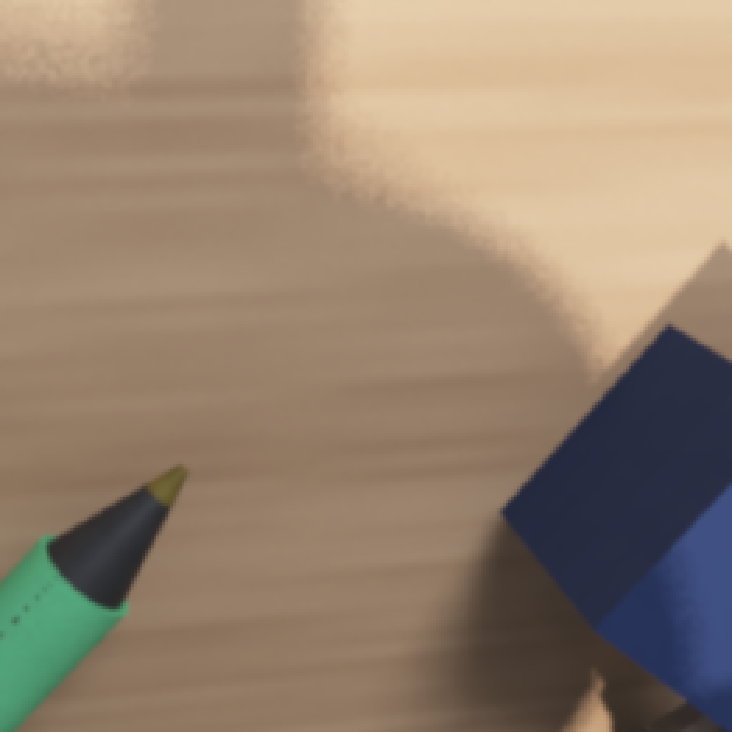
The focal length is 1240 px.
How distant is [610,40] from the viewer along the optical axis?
0.378ft

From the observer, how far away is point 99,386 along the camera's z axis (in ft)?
0.373

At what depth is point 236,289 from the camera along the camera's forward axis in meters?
0.114

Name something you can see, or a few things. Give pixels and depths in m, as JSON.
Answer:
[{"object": "block", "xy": [730, 543], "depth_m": 0.104}]

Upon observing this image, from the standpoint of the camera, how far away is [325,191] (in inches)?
4.46

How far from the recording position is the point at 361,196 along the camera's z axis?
114 mm

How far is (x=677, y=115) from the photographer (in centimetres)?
11.9
